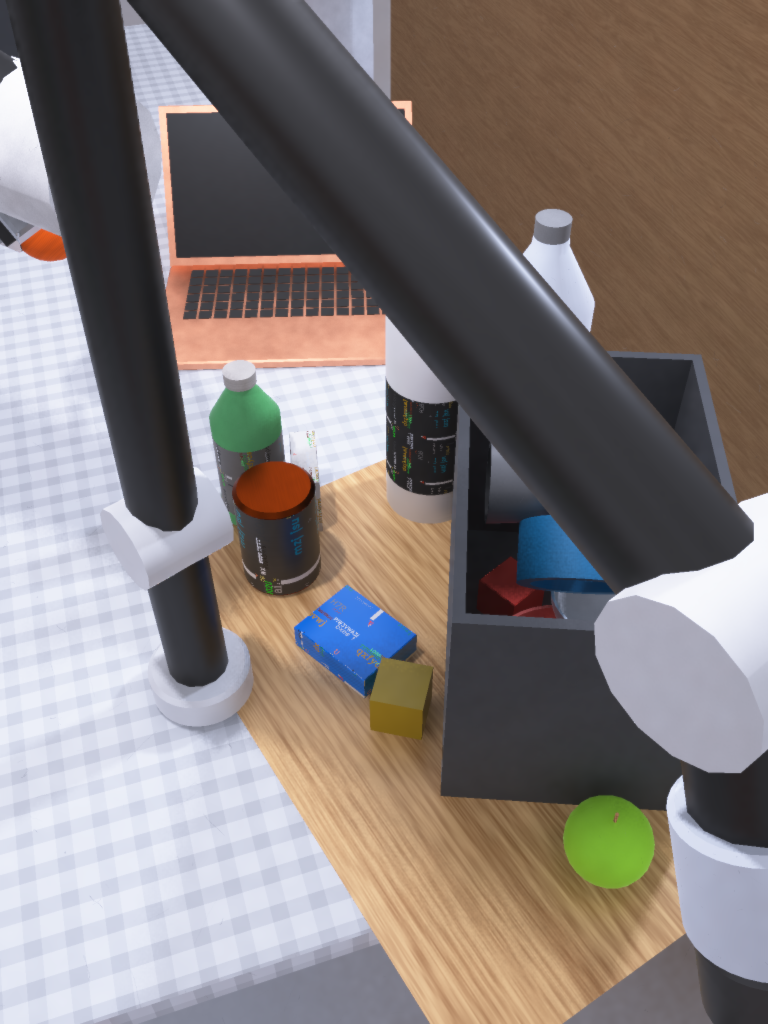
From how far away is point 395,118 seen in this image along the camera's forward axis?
349 millimetres

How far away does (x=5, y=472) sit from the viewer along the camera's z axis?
1.068 meters

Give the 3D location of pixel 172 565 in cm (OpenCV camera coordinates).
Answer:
(-14.9, 3.8, 70.8)

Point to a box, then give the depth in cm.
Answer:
[354,638], 87.6 cm

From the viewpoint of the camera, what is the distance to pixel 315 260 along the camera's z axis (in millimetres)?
1335

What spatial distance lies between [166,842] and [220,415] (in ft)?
1.229

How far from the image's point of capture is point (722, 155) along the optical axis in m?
1.150

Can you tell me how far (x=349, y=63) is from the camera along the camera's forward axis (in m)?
0.354

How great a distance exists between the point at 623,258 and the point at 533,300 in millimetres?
1161

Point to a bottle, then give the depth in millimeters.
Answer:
[243, 428], 918 millimeters

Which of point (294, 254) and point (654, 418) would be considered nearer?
point (654, 418)

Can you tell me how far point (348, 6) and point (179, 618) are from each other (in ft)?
6.435

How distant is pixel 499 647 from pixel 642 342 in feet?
2.895

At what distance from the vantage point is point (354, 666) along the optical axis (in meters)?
0.855

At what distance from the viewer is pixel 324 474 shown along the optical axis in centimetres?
106.3

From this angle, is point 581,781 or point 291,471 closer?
point 581,781

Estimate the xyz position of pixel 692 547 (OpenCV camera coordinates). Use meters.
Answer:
(0.097, 0.011, 0.315)

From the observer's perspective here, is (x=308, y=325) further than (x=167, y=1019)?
No

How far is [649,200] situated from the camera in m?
1.320
